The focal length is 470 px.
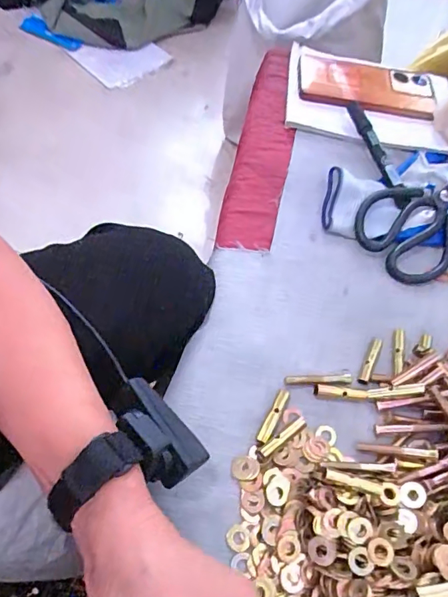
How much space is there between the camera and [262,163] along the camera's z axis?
1.605 ft

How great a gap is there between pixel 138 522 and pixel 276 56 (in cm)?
53.8

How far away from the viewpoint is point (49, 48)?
1.096 metres

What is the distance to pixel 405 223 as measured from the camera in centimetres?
46.0

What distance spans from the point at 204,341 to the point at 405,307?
18.6 centimetres

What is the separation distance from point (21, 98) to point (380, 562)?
1.123 m

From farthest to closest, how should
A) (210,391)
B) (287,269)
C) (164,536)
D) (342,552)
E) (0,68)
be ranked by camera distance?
(0,68), (287,269), (210,391), (342,552), (164,536)

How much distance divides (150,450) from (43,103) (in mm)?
1008

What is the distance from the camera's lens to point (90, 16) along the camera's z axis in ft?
3.639

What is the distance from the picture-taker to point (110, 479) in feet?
0.833

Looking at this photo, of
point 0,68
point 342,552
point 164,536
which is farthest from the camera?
point 0,68

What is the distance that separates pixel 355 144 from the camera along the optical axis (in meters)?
0.506

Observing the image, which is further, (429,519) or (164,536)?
(429,519)

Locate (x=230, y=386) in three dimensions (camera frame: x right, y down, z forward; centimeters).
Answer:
(0.5, 6.9, 36.9)

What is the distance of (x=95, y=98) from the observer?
42.40 inches

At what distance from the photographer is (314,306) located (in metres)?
0.419

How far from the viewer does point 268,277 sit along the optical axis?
422 millimetres

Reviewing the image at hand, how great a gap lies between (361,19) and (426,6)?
0.563ft

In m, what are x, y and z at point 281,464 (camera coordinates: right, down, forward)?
(0.041, 0.120, 0.337)

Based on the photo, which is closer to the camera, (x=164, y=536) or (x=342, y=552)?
(x=164, y=536)

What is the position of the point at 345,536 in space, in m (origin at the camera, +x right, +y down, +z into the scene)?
(0.080, 0.156, 0.303)

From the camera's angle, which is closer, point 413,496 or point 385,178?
point 413,496

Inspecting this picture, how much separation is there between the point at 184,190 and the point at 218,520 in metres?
0.868
